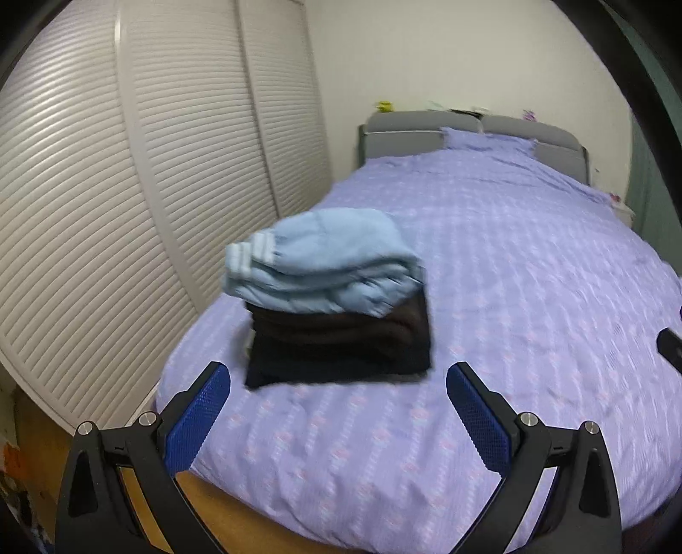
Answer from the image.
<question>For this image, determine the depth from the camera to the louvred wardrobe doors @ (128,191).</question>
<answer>803 millimeters</answer>
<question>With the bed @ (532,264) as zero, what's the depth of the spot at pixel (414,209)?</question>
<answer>332 millimeters</answer>
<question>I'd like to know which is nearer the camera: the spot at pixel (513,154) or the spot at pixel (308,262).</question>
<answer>The spot at pixel (308,262)</answer>
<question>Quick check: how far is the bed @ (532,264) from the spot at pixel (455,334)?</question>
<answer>343 millimeters</answer>
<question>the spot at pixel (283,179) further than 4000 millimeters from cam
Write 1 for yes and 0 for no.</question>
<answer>0</answer>
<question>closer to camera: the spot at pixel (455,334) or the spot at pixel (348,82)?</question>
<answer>The spot at pixel (455,334)</answer>
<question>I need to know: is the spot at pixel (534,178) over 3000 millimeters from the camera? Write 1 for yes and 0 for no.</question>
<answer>0</answer>
